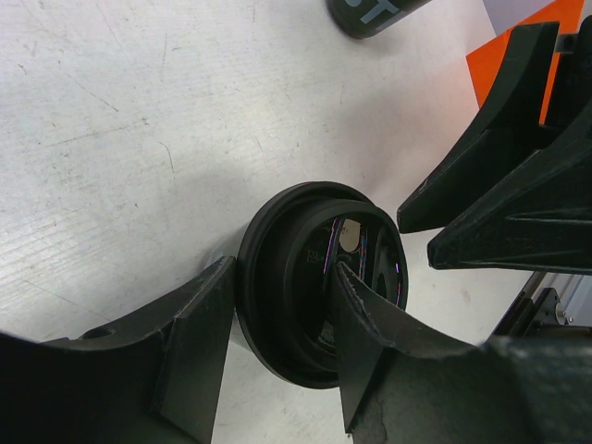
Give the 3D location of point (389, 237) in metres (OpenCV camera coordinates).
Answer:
(0.043, 0.005, 0.163)

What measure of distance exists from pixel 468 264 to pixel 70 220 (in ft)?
0.66

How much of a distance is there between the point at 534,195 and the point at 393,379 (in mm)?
137

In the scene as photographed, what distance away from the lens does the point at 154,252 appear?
213mm

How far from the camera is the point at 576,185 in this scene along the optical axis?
0.15 metres

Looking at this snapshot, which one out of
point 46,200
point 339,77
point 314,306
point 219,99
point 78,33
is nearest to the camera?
point 314,306

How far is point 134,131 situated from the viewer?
8.58 inches

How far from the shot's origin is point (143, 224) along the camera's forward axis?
0.21m

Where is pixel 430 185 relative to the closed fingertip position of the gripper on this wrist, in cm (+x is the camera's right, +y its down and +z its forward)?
(7.7, -3.9, 4.3)

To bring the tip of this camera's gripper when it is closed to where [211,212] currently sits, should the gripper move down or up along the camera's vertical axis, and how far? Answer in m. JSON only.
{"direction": "up", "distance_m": 0.026}

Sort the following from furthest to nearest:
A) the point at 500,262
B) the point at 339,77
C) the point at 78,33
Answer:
the point at 339,77
the point at 78,33
the point at 500,262

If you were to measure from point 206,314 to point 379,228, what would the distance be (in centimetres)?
8.7

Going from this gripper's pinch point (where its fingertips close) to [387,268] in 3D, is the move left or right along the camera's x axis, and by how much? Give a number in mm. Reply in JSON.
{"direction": "right", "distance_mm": 48}

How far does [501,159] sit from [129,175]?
8.12 inches

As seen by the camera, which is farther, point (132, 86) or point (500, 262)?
point (132, 86)

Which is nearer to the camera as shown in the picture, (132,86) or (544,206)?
(544,206)

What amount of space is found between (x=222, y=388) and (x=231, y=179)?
13.3cm

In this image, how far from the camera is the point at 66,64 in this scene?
20.2 cm

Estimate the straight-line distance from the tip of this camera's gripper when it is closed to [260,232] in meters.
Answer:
0.02

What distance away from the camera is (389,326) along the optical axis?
8.2cm

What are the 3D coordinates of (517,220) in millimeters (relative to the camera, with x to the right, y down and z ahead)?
(97, -2, 157)

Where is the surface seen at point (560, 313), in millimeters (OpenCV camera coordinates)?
(357, 117, 483)

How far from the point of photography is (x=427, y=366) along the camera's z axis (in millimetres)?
44

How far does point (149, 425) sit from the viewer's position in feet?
0.23

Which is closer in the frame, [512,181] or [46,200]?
[512,181]

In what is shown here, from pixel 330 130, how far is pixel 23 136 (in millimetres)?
215

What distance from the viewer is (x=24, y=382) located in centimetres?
4.0
